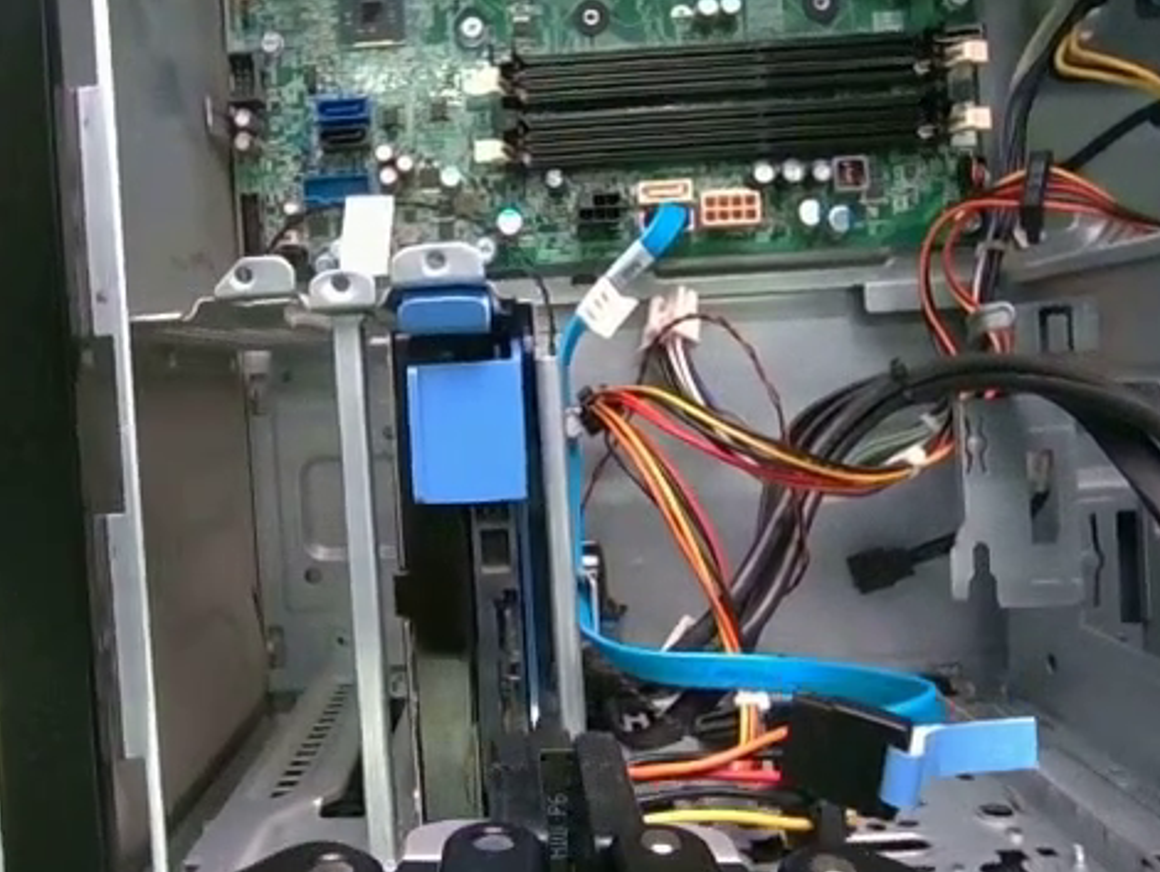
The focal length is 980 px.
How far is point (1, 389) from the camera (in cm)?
17.0
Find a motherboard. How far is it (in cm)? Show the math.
Pixel: (531, 16)
Edge pixels: (228, 32), (973, 32)
Span in pixels = 973 − 228 = 745 px
Physical span ≈ 24.2 cm
Distance = focal length × physical span ÷ span in pixels = 980 × 24.2 ÷ 745 = 31.8 cm
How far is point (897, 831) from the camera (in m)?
0.238
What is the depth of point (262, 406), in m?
0.342
